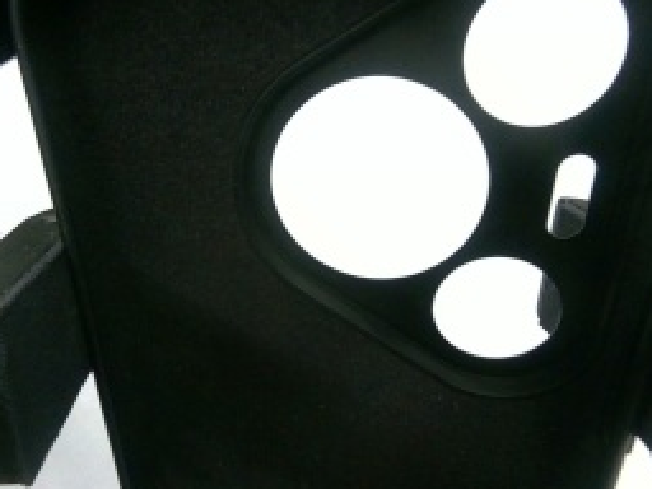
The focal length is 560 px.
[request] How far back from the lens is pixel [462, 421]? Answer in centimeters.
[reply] I'd estimate 8 centimeters.
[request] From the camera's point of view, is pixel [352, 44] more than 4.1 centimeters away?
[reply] Yes
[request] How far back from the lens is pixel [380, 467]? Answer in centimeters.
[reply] Close to 8 centimeters.
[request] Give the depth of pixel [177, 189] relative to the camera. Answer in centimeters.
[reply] Pixel [177, 189] sits about 7 centimeters away.
